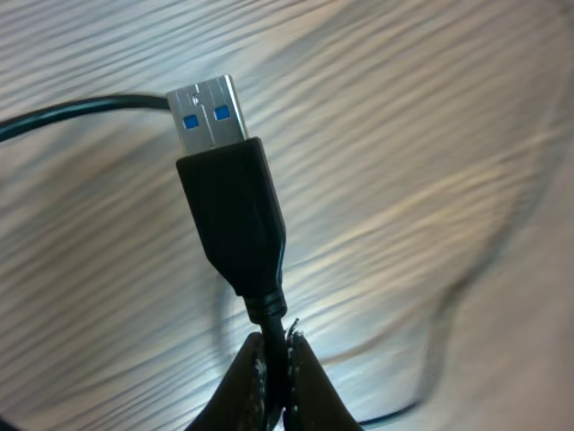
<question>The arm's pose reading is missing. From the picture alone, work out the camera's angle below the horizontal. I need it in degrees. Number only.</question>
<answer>71</answer>
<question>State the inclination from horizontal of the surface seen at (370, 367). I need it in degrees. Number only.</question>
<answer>0</answer>
